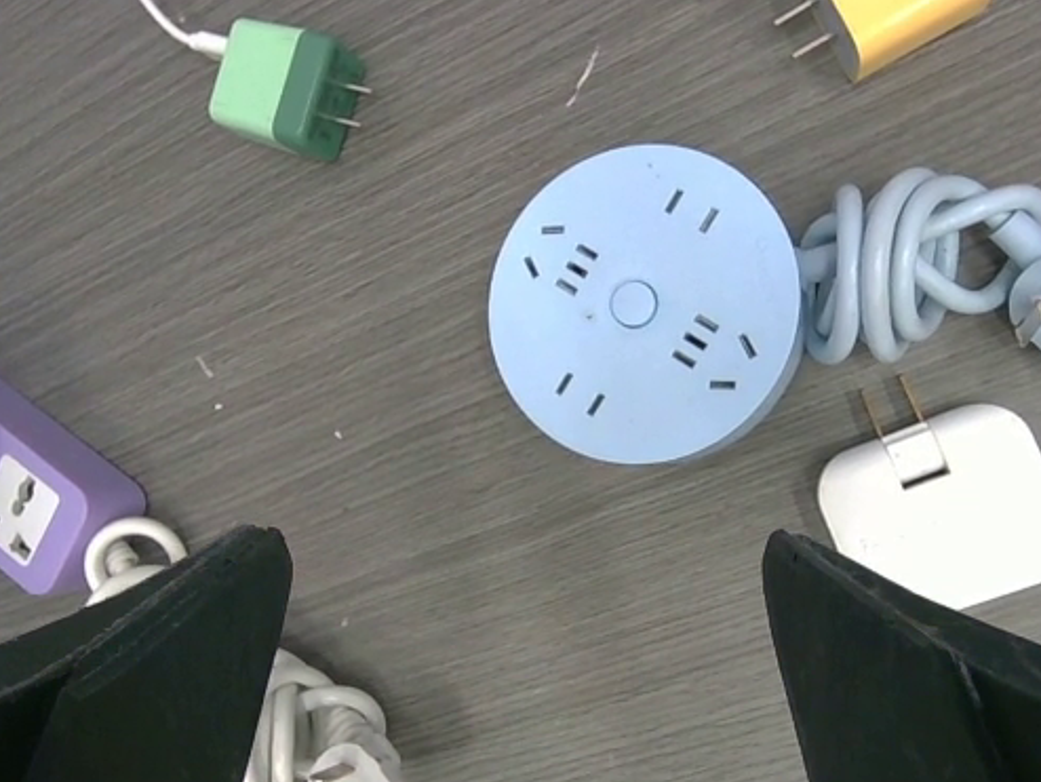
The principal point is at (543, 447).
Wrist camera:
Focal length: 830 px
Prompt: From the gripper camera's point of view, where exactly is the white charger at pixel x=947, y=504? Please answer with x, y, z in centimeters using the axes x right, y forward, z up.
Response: 12.2, 24.8, -1.7

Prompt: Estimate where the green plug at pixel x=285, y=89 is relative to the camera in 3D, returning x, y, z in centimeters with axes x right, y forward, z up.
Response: -9.3, 29.5, 12.8

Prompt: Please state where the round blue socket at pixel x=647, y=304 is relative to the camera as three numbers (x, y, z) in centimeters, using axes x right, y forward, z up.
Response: 3.2, 25.5, 4.4

